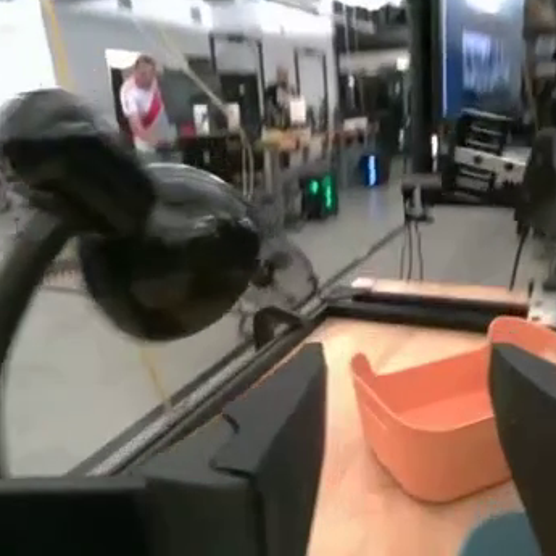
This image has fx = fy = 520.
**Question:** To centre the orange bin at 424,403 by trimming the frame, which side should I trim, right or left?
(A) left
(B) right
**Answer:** (A) left

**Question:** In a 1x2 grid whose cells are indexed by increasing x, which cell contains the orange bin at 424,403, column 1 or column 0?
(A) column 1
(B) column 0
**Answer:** (A) column 1

